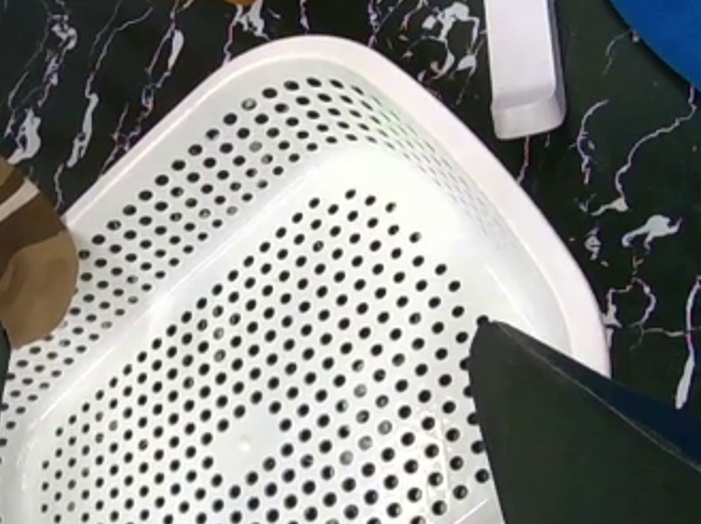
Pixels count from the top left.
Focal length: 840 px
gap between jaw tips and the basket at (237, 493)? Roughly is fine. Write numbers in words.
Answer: Two hundred ninety-six millimetres.
